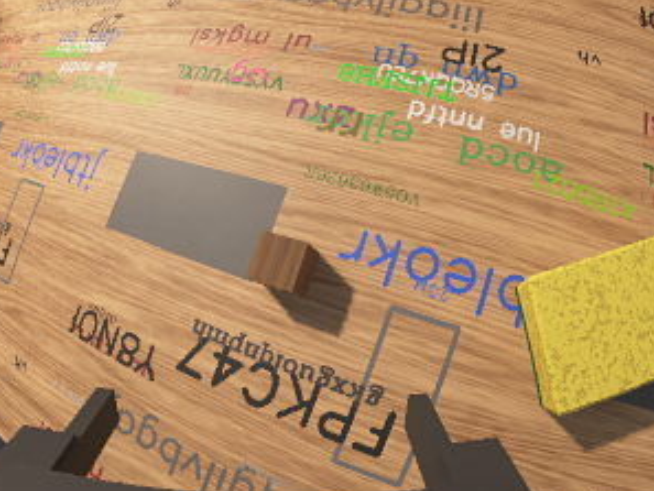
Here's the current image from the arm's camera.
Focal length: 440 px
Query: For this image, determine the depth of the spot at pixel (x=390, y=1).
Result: 299 millimeters or so.
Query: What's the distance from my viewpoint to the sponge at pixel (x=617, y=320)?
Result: 187 millimeters or so.
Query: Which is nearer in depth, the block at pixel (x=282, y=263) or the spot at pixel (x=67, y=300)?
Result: The closer one is the block at pixel (x=282, y=263).
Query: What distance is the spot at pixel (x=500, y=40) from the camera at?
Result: The depth is 272 millimeters.
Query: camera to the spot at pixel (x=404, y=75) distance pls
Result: I'd say 281 millimeters.
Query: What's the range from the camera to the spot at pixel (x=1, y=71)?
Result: 409 millimeters.
